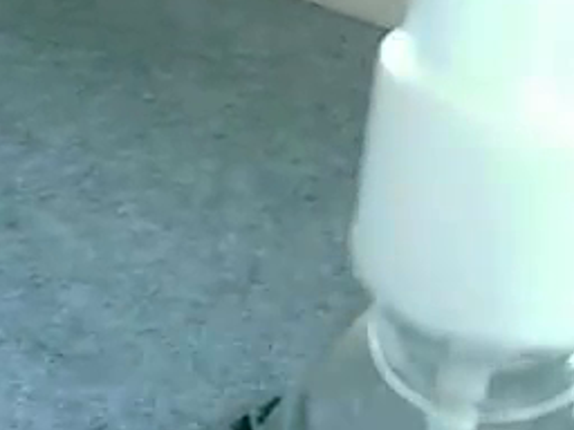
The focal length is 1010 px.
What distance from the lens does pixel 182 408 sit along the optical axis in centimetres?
37.3

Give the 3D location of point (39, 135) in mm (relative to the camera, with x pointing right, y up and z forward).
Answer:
(-123, 40, 531)

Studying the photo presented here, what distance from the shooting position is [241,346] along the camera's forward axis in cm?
39.7

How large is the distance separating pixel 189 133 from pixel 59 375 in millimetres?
169

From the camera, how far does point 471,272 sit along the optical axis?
79mm

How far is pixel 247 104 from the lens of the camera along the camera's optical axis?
0.543 meters

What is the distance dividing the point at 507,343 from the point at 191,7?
0.580 metres

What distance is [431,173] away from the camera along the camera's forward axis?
0.077 m

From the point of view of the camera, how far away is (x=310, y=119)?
1.727ft

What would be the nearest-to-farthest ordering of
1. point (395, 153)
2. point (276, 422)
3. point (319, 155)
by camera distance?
1. point (395, 153)
2. point (276, 422)
3. point (319, 155)

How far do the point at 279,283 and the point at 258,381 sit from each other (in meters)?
0.057

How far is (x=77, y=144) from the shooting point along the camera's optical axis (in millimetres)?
521

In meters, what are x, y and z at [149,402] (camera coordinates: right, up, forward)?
(-0.050, -0.068, 0.378)

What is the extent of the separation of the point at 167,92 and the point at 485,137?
494mm

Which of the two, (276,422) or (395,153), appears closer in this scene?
(395,153)

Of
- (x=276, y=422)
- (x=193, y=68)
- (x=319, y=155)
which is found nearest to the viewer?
(x=276, y=422)

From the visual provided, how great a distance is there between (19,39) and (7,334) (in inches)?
10.17

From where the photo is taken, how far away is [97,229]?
0.463 m

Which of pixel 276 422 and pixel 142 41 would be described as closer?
pixel 276 422

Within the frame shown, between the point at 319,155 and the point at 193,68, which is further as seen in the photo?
the point at 193,68

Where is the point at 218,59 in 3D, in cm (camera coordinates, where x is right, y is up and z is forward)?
(-3.8, 8.9, 58.5)

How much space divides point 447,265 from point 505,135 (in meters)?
0.012

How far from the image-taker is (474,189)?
76mm
